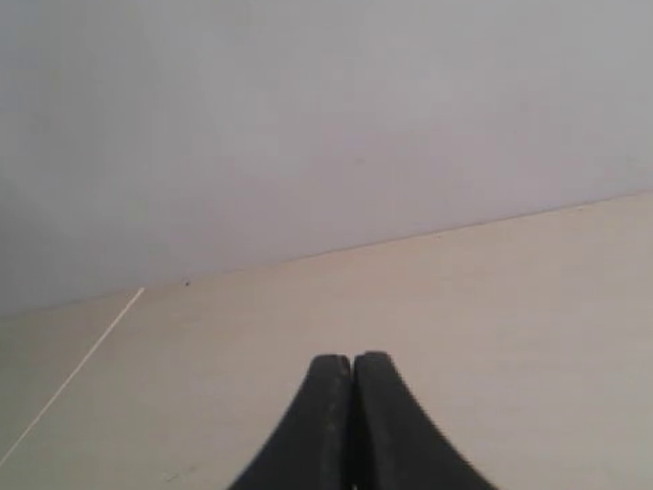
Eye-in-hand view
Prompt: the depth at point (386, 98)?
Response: Around 70.6cm.

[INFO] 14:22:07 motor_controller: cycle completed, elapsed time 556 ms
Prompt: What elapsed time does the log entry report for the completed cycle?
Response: The log entry reports an elapsed time of 556 ms.

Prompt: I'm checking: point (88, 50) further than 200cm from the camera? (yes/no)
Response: No.

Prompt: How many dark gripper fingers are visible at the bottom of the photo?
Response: There are two gripper fingers visible.

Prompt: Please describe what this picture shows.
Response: The picture shows a mostly bare, pale beige surface meeting a plain greyish wall, with a thin light line on the left and dark gripper fingers at the bottom edge.

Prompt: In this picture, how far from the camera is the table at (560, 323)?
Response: Looks like 60.9cm.

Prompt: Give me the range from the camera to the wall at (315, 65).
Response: The depth is 70.3cm.

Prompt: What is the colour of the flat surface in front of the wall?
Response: Pale beige

